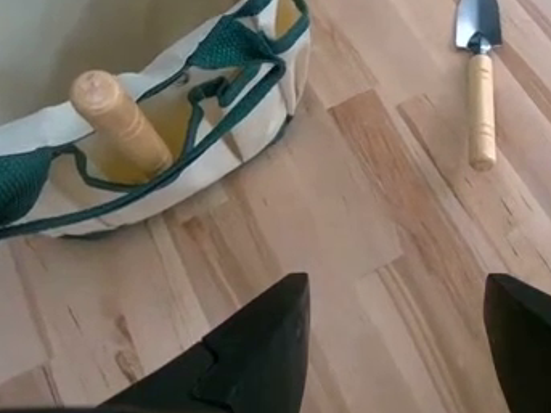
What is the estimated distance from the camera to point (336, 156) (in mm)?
358

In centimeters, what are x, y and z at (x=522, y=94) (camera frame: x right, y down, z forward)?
(18.0, -8.2, 35.5)

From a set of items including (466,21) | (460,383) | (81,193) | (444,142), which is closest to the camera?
(81,193)

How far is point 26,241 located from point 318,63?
0.770 feet

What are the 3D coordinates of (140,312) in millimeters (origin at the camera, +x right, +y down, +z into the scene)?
(-82, 66, 337)

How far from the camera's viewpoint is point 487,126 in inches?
12.73

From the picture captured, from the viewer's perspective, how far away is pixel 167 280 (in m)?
0.343

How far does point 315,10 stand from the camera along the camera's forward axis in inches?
16.04

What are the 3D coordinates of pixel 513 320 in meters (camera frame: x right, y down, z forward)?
(0.041, 0.020, 0.085)

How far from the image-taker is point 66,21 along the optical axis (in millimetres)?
325

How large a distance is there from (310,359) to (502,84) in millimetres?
237

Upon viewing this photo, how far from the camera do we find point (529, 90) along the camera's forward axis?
13.99 inches

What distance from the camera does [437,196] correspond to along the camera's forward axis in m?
0.336

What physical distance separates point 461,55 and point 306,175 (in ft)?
0.500

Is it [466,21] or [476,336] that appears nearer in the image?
[476,336]

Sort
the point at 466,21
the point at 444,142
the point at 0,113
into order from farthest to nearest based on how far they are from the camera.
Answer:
the point at 466,21 → the point at 444,142 → the point at 0,113

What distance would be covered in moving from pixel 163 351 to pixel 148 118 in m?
0.151

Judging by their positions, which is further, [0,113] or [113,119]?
[0,113]

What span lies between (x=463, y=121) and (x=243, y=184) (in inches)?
6.34

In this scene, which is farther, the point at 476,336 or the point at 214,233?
the point at 214,233

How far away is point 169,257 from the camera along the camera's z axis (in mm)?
348

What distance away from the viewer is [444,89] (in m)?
0.365

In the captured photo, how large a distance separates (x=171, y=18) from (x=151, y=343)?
0.675 feet
